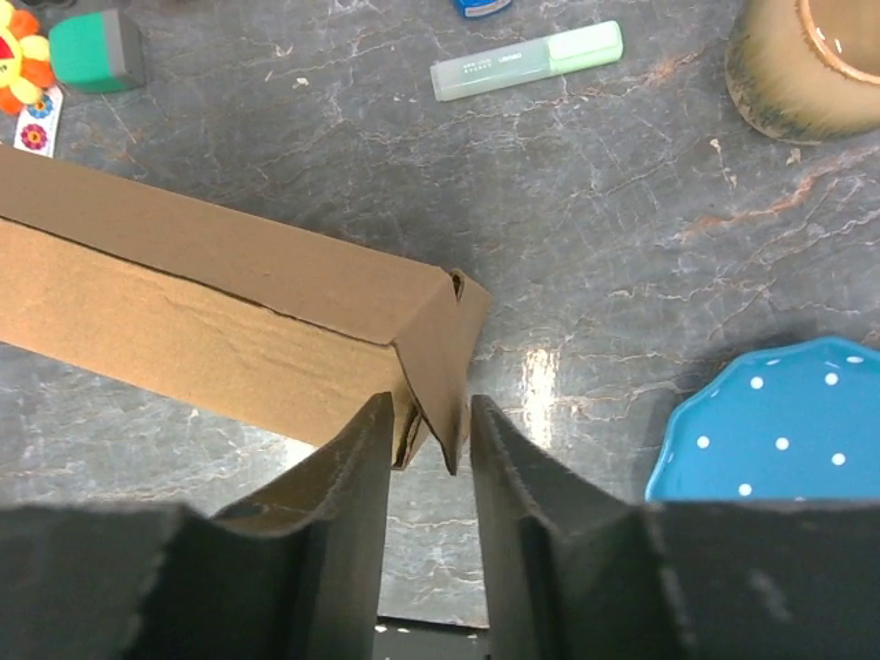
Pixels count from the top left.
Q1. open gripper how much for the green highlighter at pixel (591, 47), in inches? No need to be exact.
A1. 1 in

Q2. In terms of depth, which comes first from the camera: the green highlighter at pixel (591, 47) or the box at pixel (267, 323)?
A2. The box

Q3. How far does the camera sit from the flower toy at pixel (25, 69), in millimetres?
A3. 353 mm

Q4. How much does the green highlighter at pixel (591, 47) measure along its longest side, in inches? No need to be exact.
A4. 5 in

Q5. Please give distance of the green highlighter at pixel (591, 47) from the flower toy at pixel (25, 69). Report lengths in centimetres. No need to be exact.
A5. 37 cm

